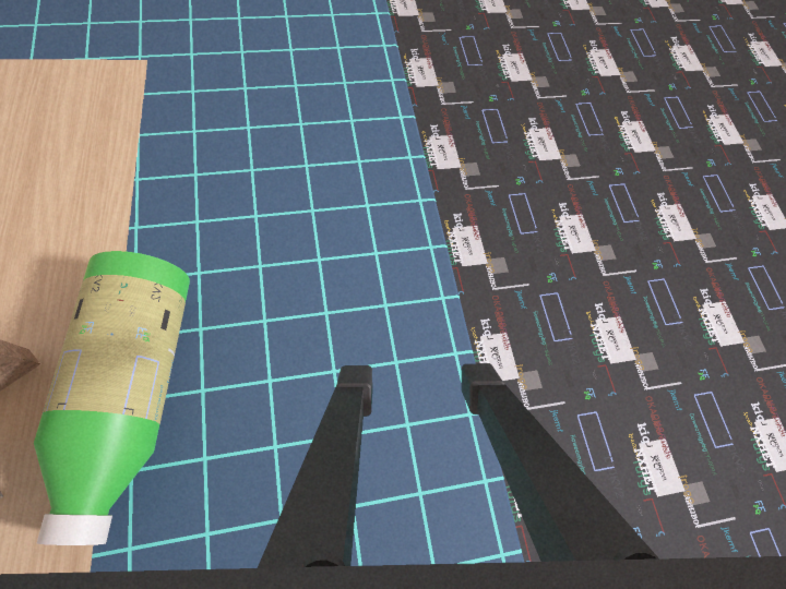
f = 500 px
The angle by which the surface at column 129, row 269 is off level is 12°.
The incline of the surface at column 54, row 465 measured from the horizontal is 34°.
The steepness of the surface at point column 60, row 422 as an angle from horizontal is 16°.
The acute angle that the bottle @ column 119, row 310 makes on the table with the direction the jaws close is 87°.
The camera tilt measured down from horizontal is 66°.
